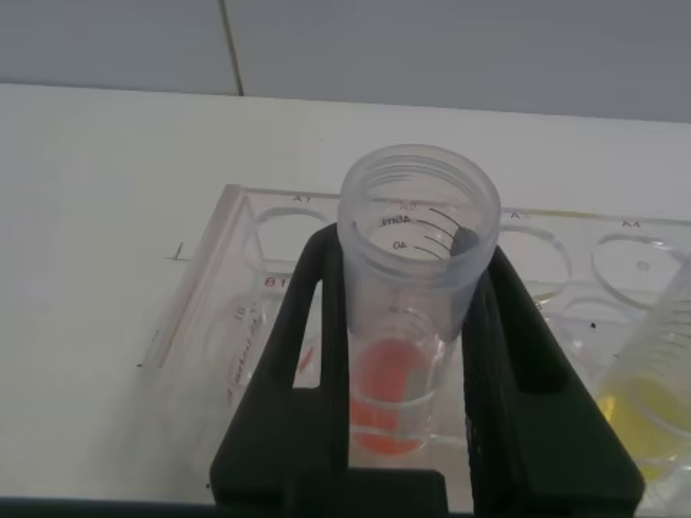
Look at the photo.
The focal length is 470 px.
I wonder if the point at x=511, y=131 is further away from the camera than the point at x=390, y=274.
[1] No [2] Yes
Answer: [2] Yes
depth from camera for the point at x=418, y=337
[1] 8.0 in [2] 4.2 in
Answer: [2] 4.2 in
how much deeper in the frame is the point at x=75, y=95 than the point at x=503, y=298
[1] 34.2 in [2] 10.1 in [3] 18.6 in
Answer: [2] 10.1 in
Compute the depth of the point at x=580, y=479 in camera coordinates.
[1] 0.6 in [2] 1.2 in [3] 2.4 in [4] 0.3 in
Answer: [3] 2.4 in
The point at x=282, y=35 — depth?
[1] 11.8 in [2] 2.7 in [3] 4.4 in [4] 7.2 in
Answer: [1] 11.8 in
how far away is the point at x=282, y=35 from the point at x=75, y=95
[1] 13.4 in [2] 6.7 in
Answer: [2] 6.7 in
